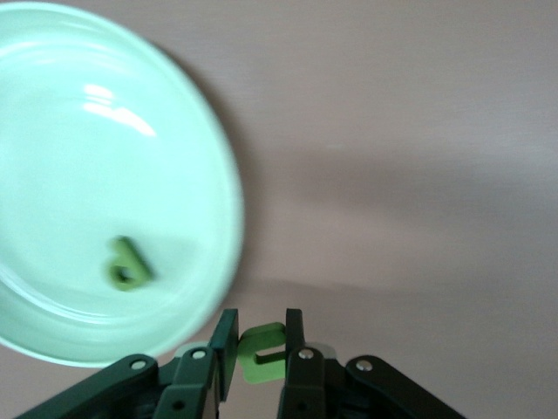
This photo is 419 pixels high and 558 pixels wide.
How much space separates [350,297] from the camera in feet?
0.688

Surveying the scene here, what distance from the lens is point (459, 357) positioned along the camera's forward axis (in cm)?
21.4

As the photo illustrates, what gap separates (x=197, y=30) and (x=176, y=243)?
12.1cm

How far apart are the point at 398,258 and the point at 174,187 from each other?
0.139m

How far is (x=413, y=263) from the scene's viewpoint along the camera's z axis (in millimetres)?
201

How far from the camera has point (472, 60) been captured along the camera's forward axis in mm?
173

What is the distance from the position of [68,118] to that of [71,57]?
33 mm

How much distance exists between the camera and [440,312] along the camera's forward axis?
207 mm

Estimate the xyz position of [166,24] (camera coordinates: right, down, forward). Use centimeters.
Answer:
(-6.2, -10.1, 18.0)

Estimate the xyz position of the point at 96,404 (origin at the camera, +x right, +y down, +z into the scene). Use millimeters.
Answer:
(-51, 53, 92)

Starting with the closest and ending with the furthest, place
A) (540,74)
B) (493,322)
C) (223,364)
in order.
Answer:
(223,364)
(540,74)
(493,322)

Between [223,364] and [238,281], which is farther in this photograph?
[238,281]

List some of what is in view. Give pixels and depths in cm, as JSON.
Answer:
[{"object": "green letter", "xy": [261, 346], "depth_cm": 14.7}]

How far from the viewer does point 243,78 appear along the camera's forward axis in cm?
18.4

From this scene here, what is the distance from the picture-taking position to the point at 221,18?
0.178 metres

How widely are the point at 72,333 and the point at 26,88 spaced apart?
0.498 feet

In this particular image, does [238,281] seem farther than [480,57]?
Yes

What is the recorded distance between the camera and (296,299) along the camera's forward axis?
0.698 ft
